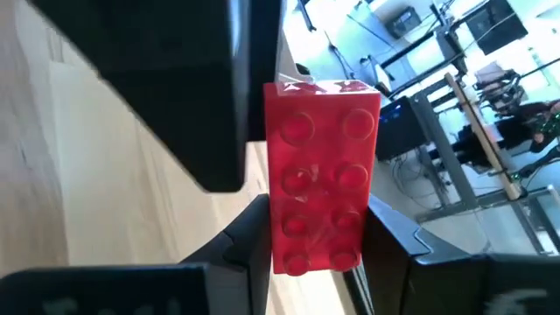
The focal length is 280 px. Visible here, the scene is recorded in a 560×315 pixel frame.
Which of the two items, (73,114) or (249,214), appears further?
(73,114)

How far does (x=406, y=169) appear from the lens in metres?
3.203

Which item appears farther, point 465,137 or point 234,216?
point 465,137

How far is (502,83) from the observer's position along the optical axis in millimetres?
2890

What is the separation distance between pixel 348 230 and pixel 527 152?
3.084m

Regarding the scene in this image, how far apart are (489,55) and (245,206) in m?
3.373

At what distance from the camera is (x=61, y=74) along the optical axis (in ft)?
0.840

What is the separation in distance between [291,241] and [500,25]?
3.424m

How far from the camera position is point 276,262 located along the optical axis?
97 millimetres

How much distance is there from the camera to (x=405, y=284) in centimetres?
6.3

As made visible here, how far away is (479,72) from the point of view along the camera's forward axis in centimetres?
300.9

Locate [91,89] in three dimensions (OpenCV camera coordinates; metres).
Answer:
(-0.186, -0.067, 0.269)

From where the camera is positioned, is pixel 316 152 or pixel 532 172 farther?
pixel 532 172

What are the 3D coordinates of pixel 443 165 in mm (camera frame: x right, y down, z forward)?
(1622, 69, 2900)

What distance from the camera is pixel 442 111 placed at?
2852 mm

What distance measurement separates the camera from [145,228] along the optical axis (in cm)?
25.4

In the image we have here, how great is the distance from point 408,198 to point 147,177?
3.233m

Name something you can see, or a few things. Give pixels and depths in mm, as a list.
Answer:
- brick (321, 175): 86 mm
